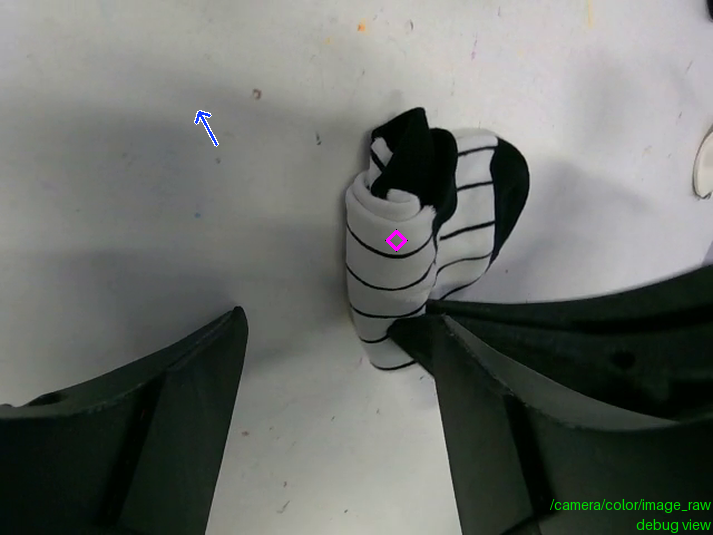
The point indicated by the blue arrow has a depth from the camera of 12.1 centimetres.
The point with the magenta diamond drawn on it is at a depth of 14.3 centimetres.
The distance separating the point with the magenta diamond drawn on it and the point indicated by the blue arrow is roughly 7.0 centimetres.
